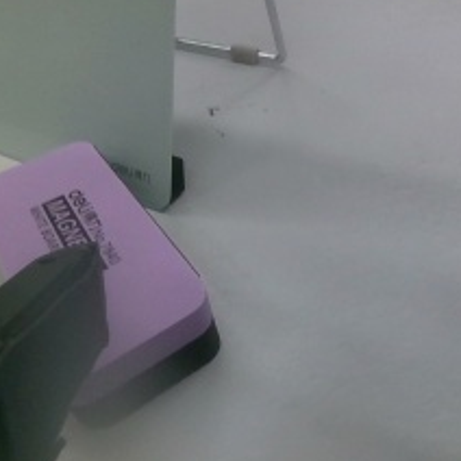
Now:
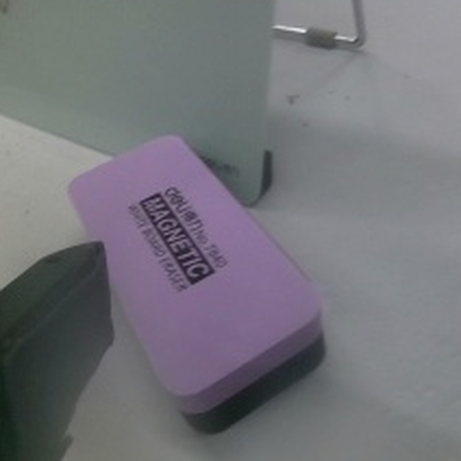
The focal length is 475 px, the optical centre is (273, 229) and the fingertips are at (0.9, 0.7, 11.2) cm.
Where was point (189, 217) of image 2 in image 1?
[90, 217]
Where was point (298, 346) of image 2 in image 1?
[187, 338]
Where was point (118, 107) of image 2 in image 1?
[32, 115]
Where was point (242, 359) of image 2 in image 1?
[123, 349]
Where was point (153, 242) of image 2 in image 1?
[51, 242]
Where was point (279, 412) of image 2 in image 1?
[171, 404]
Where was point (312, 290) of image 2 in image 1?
[199, 283]
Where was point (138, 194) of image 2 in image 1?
[41, 197]
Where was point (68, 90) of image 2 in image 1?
out of view
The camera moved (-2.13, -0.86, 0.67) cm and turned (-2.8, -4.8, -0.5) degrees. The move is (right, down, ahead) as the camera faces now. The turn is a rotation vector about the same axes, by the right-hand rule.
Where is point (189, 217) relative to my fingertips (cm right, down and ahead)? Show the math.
Same point in image 1: (90, 217)
Lens distortion: small
With the camera's turn undone = (90, 217) rotated by (2.8, 4.8, 0.5) degrees = (134, 193)
Parallax in x = 134 − 189 = -55 px
Pixels from centre = 134 − 273 = -139 px
Depth = (focal length × move right − pixels from centre × move ahead) ÷ parallax = (475 × (-2.13) − (-139) × 0.67) ÷ (-55) = (-1011.75 − (-93.13)) ÷ (-55) = -918.62 ÷ (-55) = 16.7 cm
Right of the camera = (x − centre x) × depth ÷ focal length = (189 − 273) × 16.7 ÷ 475 = -3.0 cm
Down from the camera = (y − centre y) × depth ÷ focal length = (217 − 229) × 16.7 ÷ 475 = -0.4 cm
Offset = (right, down, depth) − fingertips = (-3.0, -0.4, 16.7) − (0.9, 0.7, 11.2) = (-3.9, -1.1, 5.5) cm
Would the fingertips close on that exact spot? no
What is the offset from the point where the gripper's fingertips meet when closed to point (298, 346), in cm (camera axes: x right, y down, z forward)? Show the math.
Same point in image 1: (187, 338)
Lens distortion: small
With the camera's turn undone = (187, 338) rotated by (2.8, 4.8, 0.5) degrees = (227, 312)
Parallax in x = 227 − 298 = -71 px
Pixels from centre = 227 − 273 = -46 px
Depth = (focal length × move right − pixels from centre × move ahead) ÷ parallax = (475 × (-2.13) − (-46) × 0.67) ÷ (-71) = (-1011.75 − (-30.82)) ÷ (-71) = -980.93 ÷ (-71) = 13.8 cm
Right of the camera = (x − centre x) × depth ÷ focal length = (298 − 273) × 13.8 ÷ 475 = 0.7 cm
Down from the camera = (y − centre y) × depth ÷ focal length = (346 − 229) × 13.8 ÷ 475 = 3.4 cm
Offset = (right, down, depth) − fingertips = (0.7, 3.4, 13.8) − (0.9, 0.7, 11.2) = (-0.2, 2.7, 2.6) cm
Would the fingertips close on that exact spot? no
